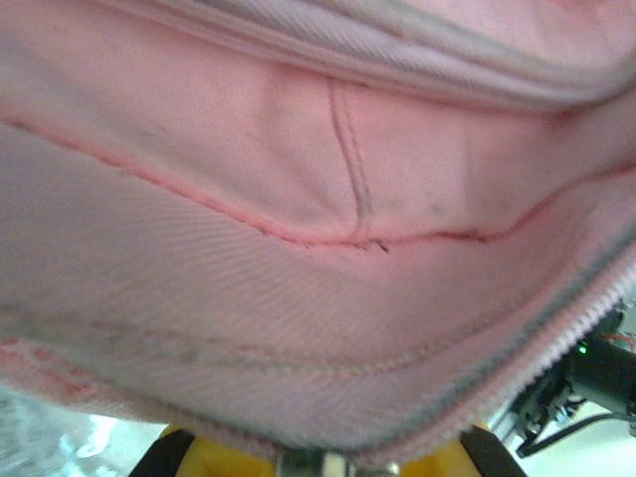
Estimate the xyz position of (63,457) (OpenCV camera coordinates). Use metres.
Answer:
(-0.111, 0.095, 0.168)

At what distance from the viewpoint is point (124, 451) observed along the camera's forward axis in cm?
18.2

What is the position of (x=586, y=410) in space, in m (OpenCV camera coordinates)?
(0.309, 0.200, 0.446)

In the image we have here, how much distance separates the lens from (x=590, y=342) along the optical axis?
410 mm

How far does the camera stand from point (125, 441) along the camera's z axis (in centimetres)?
18.1

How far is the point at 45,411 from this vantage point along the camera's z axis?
6.29 inches

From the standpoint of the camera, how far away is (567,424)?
17.55 inches

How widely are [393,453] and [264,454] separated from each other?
19 millimetres

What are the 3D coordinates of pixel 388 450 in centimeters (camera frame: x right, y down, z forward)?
(1.1, 3.2, 5.9)

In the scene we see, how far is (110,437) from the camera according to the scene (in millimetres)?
177

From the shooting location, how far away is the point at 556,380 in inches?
15.91

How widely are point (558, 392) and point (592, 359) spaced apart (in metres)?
0.049

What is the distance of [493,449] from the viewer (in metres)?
0.057

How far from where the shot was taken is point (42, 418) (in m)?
0.160
